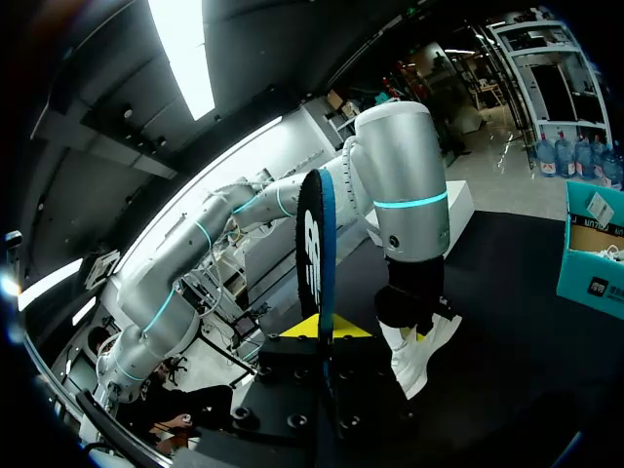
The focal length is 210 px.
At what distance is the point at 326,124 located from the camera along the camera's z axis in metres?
4.588

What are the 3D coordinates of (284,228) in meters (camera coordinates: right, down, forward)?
(-0.479, -0.128, 2.282)

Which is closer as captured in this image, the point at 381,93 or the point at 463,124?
the point at 381,93

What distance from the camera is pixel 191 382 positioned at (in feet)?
7.130

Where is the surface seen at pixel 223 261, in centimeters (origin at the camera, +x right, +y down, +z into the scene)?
(-221.5, 47.0, 401.0)

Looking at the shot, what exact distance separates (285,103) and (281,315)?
16.576 ft

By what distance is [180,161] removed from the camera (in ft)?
11.847

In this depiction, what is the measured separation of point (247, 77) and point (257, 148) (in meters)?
1.786

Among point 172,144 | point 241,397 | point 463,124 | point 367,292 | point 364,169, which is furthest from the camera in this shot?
point 463,124

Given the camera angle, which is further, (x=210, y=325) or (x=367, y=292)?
(x=210, y=325)

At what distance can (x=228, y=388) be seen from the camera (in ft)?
3.848

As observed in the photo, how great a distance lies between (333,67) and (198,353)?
6373 mm

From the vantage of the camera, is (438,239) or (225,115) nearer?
(438,239)

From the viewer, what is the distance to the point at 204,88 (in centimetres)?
127.3

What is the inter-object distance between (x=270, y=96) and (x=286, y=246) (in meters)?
4.396

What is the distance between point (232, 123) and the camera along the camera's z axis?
3.872m

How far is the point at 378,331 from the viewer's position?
553 millimetres

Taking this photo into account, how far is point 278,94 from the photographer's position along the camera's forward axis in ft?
13.325

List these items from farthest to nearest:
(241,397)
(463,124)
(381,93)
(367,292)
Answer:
(463,124) → (381,93) → (241,397) → (367,292)

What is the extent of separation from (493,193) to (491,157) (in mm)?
1083

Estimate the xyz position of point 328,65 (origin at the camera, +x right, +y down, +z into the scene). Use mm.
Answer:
(30, -3613, 3114)

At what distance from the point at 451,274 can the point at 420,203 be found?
46.4 centimetres

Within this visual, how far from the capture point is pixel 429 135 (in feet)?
0.618
